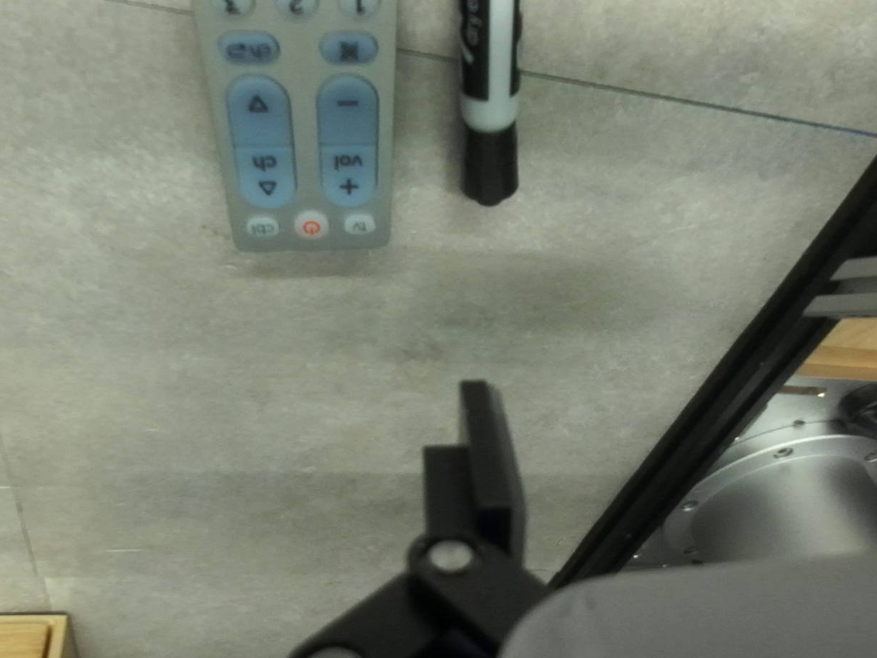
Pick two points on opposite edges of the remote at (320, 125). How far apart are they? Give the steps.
Real span ≈ 4.6 cm
Endpoints: (214, 125), (392, 125)
Apparent span = 392 − 214 = 178 px
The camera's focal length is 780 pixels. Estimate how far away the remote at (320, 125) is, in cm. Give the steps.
Depth = focal length × real span / apparent span = 780 × 4.6 / 178 = 20.2 cm
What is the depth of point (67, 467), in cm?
33.6
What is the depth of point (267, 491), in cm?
36.9
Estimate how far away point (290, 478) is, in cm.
36.3
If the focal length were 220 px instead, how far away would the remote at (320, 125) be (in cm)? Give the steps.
Depth = focal length × real span / apparent span = 220 × 4.6 / 178 = 5.7 cm
